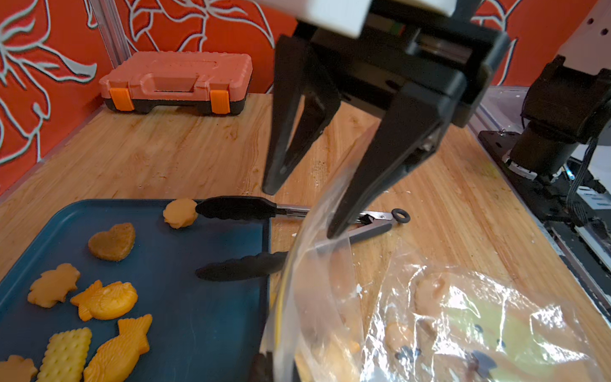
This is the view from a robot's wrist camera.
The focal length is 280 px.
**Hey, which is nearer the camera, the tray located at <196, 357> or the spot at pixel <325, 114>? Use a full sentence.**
Of the tray located at <196, 357> and the spot at pixel <325, 114>, the shallower in depth is the spot at pixel <325, 114>.

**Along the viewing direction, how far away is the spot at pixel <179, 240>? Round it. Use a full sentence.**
Relative to the camera, the spot at pixel <179, 240> sits at a depth of 13 inches.

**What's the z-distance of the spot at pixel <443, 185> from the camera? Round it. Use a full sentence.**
The spot at pixel <443, 185> is at a depth of 17 inches.

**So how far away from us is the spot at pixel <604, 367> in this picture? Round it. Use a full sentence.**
Along the camera's viewing axis, the spot at pixel <604, 367> is 10 inches out.

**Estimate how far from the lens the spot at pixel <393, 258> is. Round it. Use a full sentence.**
Measured from the camera, the spot at pixel <393, 258> is 13 inches away.

